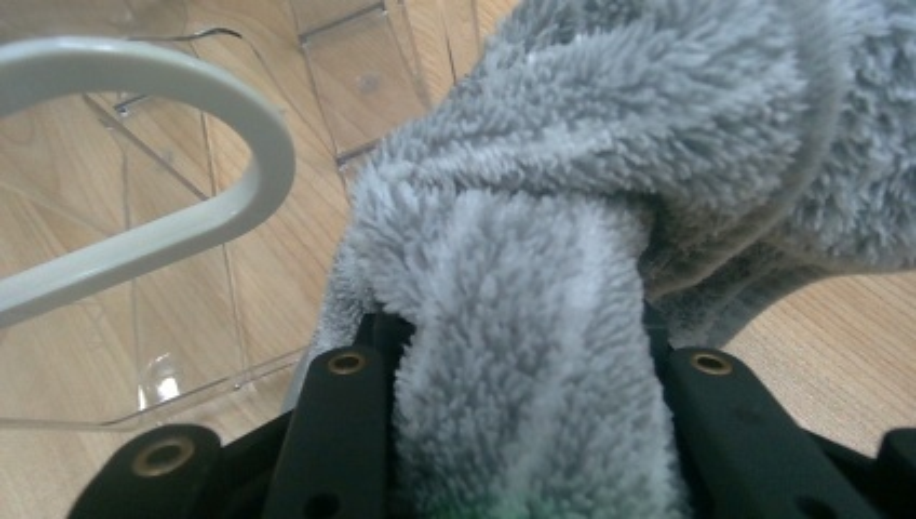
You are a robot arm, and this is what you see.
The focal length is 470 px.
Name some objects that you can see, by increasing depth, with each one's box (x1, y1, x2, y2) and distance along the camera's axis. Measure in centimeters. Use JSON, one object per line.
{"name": "clear plastic container", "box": [0, 30, 313, 428], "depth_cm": 22.4}
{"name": "clear plastic container", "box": [292, 0, 430, 167], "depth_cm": 22.6}

